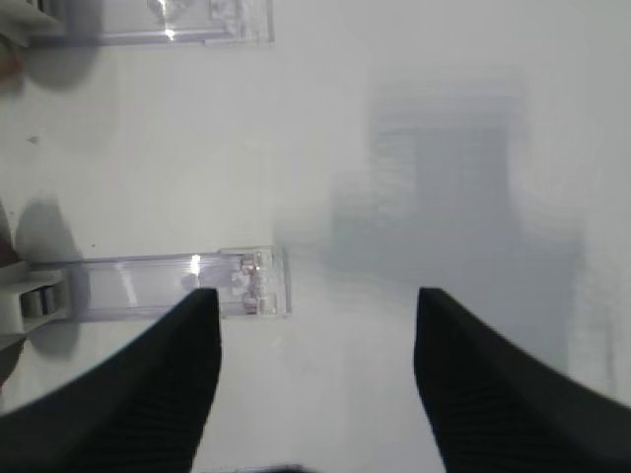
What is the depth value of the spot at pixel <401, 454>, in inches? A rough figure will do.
11 inches.
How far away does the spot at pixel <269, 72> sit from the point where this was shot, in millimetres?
253 millimetres from the camera.
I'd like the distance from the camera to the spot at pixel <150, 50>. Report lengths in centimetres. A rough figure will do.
Close to 25 centimetres.
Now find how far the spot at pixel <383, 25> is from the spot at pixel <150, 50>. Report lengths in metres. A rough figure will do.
Best guess: 0.12 metres.
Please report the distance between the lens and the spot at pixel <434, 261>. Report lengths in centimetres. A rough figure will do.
About 26 centimetres from the camera.
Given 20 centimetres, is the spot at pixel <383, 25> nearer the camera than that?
no
